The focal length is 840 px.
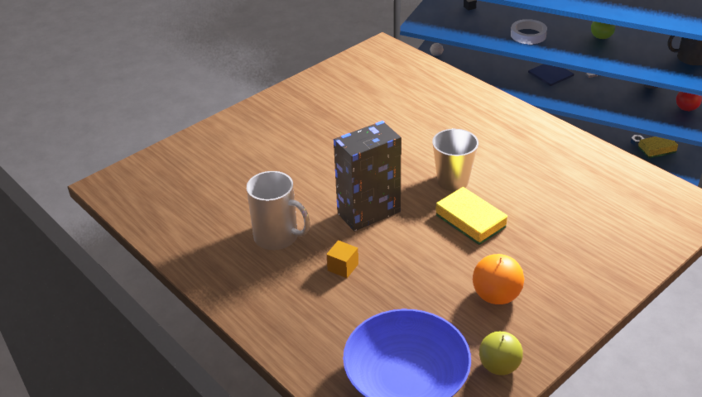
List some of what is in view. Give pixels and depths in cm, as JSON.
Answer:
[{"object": "box", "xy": [367, 174], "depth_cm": 144.6}, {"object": "cube", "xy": [342, 259], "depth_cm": 140.0}, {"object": "sponge", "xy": [471, 216], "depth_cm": 148.8}, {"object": "bowl", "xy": [406, 356], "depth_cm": 128.3}]

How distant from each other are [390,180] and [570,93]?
110.4cm

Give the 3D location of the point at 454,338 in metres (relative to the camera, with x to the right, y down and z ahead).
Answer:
(0.157, 0.212, 1.266)

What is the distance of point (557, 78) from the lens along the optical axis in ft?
8.023

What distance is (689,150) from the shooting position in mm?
2421

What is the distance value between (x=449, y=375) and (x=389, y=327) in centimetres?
12.2

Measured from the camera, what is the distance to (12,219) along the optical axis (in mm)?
1087

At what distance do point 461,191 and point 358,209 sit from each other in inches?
7.97

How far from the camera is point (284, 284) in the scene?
141.4 cm

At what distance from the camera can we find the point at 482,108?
179.7 cm

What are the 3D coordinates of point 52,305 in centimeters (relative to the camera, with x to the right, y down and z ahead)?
(-41.0, 14.7, 115.5)

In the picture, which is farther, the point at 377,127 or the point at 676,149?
the point at 676,149

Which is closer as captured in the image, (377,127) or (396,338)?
(396,338)

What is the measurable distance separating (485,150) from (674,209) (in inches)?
14.70

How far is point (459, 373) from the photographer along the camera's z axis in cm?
122.8

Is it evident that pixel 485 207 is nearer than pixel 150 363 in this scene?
No

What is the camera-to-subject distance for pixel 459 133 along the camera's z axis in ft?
5.195

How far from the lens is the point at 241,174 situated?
1.648 metres
